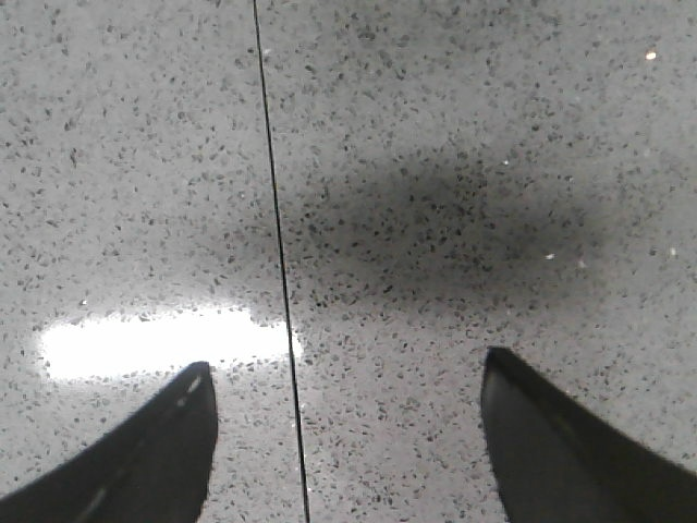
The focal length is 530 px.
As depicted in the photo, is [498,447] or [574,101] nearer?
[498,447]

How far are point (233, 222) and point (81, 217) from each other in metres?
0.06

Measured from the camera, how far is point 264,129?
8.48 inches

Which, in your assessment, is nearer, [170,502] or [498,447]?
[170,502]

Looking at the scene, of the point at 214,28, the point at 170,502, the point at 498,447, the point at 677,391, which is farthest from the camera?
the point at 677,391

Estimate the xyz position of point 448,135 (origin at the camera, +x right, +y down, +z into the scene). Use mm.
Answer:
(42, -46, 219)

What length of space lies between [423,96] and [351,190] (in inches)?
1.87

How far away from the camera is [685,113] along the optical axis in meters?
0.22

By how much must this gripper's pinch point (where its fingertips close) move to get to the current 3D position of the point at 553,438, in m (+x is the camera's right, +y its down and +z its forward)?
(0.028, -0.004, -0.036)

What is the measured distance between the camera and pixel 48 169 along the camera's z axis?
212 millimetres

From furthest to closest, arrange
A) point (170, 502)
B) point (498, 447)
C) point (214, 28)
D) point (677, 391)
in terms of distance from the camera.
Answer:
1. point (677, 391)
2. point (214, 28)
3. point (498, 447)
4. point (170, 502)

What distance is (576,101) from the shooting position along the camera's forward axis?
0.22 metres

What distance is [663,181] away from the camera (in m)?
0.23

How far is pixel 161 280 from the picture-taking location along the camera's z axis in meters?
0.22

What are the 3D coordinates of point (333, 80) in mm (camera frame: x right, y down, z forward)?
(-5, -68, 215)

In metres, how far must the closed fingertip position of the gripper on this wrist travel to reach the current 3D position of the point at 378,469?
0.13

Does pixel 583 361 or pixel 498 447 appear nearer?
pixel 498 447

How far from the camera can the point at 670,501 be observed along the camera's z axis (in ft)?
0.20

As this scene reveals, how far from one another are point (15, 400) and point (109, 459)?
0.578 ft

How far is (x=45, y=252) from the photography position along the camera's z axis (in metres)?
0.21

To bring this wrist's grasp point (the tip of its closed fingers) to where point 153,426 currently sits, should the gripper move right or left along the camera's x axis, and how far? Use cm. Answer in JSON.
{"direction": "left", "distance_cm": 3.3}

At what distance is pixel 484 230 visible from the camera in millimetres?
223

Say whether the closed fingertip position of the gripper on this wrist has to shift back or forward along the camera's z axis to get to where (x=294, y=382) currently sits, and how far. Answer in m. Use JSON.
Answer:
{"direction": "forward", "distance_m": 0.108}

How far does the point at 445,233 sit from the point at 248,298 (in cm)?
8.6

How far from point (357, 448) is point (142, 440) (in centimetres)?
16.1

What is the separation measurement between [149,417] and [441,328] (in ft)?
0.51

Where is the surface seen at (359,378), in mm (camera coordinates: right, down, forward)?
(6, 55, 226)
